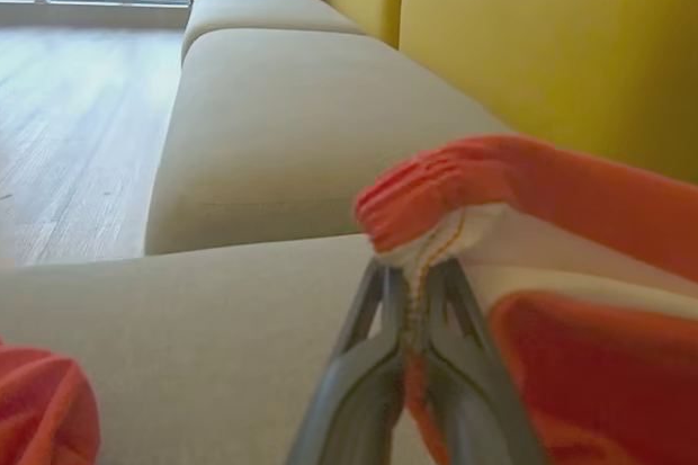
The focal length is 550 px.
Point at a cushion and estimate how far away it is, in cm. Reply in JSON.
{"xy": [307, 106], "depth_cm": 86.9}
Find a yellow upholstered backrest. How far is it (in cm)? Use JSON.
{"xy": [638, 35], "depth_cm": 72.3}
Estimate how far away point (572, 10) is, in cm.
85.2
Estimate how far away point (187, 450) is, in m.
0.264
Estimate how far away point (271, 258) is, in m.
0.436
